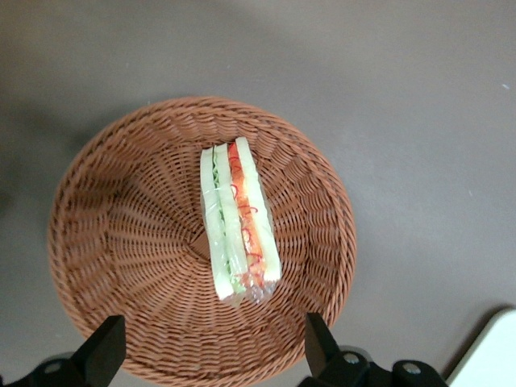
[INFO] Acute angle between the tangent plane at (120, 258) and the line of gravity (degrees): 83°
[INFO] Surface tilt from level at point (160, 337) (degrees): 50°
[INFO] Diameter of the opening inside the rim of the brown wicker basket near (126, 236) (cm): 27.0 centimeters
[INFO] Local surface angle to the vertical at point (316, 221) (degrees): 29°
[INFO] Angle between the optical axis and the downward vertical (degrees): 9°
